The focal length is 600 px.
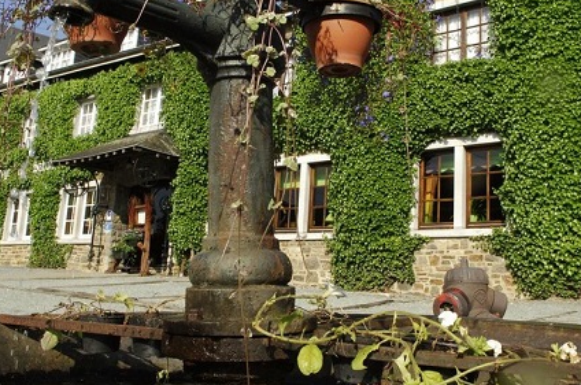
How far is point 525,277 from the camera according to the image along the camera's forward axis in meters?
9.73

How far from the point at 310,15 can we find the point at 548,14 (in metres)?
9.19

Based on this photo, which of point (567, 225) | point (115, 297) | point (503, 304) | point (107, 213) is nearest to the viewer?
point (115, 297)

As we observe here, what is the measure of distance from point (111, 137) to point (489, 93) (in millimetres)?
10369

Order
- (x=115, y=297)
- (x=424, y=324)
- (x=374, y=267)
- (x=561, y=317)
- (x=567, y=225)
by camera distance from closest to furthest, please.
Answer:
1. (x=424, y=324)
2. (x=115, y=297)
3. (x=561, y=317)
4. (x=567, y=225)
5. (x=374, y=267)

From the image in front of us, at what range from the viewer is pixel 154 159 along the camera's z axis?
49.4ft

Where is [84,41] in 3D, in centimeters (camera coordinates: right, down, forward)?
(-89, -65, 259)

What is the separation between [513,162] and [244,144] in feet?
29.5

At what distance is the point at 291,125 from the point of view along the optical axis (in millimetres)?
2157

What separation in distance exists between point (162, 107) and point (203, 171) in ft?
8.23

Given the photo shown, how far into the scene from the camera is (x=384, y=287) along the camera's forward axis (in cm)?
1120

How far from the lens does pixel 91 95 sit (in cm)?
1768

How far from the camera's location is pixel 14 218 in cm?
1896

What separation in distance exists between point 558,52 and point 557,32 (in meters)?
0.36

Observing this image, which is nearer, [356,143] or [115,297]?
[115,297]

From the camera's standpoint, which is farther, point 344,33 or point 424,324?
point 344,33

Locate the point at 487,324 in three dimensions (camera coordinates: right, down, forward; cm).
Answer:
(87, 58, 265)

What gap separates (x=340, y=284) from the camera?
11601 mm

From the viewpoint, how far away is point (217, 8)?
88.6 inches

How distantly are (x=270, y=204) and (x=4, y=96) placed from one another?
4.76ft

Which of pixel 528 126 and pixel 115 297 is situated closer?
pixel 115 297

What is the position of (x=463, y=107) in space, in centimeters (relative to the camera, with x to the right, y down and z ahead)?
(314, -154, 1072)

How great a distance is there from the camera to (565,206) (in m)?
9.48
